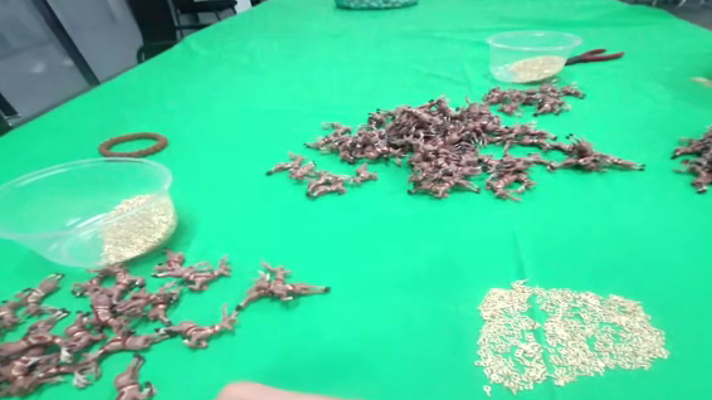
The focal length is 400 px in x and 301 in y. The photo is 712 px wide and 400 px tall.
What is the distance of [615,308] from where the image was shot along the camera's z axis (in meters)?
0.25

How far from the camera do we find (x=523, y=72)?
0.72 metres

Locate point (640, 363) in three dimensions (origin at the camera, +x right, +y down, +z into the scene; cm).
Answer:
(16.6, 12.5, 20.5)

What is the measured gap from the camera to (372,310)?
0.845 ft

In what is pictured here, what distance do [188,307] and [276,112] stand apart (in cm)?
45.1

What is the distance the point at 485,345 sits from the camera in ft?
0.73

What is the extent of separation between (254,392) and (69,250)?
0.28m

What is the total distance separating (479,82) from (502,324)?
0.61m

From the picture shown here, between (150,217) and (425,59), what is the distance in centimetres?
71.0

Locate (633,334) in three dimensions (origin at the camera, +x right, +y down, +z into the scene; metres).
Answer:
(0.173, 0.110, 0.225)

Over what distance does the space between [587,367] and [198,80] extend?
84.6 cm

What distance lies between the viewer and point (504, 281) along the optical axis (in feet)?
0.91

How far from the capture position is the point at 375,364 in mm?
215

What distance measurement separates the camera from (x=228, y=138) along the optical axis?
0.55 metres

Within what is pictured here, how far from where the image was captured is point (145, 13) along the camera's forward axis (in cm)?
196.9

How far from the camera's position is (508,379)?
0.20 meters

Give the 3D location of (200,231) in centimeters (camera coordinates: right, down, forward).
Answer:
(-13.9, 4.1, 35.8)
